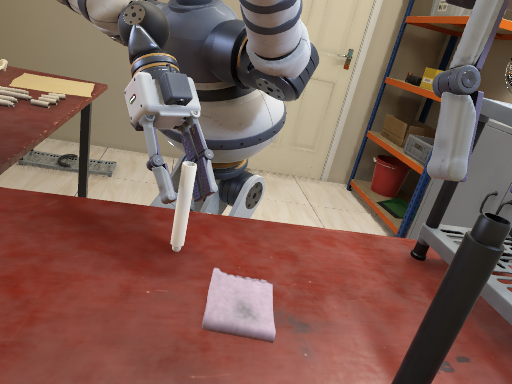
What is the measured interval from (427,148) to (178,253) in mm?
2148

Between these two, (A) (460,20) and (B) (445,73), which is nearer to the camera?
(B) (445,73)

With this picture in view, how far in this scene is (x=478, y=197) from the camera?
1.832m

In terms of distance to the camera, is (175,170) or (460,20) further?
(460,20)

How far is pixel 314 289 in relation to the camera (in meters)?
0.513

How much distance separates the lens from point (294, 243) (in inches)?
24.29

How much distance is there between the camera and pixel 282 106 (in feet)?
2.841

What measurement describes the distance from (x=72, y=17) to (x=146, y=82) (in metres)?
2.547

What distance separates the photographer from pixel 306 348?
411mm

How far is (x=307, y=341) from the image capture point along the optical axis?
1.380ft

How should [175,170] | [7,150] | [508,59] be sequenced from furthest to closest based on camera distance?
1. [508,59]
2. [175,170]
3. [7,150]

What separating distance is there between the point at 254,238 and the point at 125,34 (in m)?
0.345

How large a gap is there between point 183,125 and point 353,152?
2872 millimetres

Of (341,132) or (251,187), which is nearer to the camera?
(251,187)

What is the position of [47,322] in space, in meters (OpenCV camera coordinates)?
(-0.202, 0.127, 0.368)

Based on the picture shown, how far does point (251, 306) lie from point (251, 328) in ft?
0.129

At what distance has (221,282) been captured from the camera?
460mm

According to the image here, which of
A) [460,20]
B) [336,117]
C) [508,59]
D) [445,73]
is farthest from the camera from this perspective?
[336,117]

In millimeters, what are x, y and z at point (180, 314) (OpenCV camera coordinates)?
(-83, 134, 416)

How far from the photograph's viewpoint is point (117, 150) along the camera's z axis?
2906mm

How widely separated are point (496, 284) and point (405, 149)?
2.154 metres

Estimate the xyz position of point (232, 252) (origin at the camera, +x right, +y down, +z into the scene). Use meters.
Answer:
(-0.034, 0.088, 0.553)

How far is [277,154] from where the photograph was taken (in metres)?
3.142
